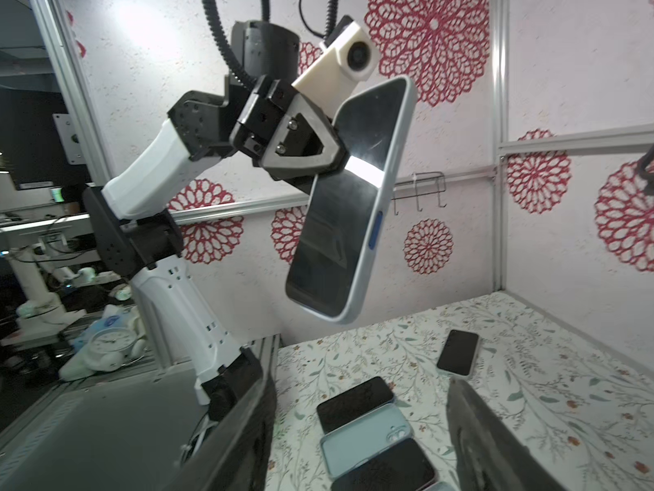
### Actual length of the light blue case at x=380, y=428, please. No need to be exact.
15 centimetres

